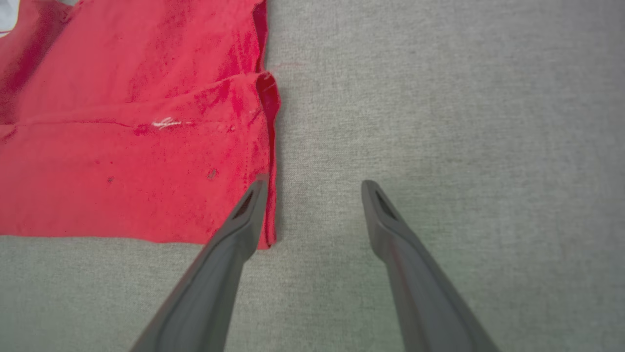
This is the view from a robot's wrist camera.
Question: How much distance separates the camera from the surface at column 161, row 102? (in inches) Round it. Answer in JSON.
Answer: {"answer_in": 7}

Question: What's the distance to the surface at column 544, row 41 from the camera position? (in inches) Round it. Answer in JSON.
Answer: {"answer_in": 5}

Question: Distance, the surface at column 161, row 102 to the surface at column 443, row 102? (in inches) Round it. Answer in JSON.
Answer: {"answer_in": 7}

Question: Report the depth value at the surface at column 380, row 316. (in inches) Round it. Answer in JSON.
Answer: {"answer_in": 5}

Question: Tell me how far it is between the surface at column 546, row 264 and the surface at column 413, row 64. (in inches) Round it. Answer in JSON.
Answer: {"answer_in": 5}

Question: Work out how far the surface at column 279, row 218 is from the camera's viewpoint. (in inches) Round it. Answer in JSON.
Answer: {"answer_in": 6}

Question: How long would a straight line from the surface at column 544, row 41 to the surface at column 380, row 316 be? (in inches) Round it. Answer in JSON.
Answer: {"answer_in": 7}

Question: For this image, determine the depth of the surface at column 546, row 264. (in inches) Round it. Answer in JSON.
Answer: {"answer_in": 5}

